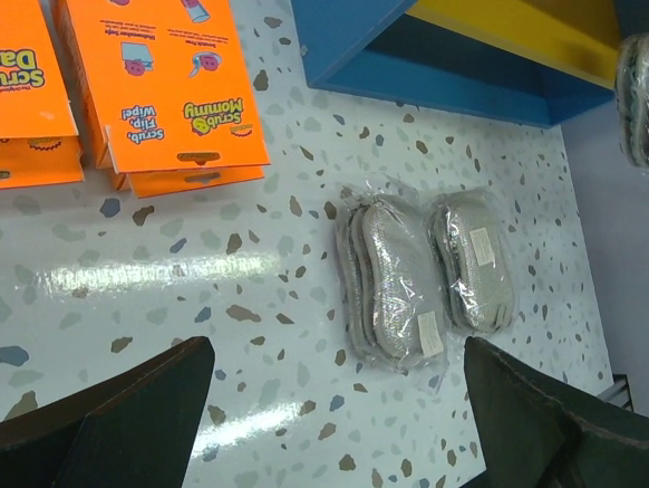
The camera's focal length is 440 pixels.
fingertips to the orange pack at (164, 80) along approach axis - 187 mm
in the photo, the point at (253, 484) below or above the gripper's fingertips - Below
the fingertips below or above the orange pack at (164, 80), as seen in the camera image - Below
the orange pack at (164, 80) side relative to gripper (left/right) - Left
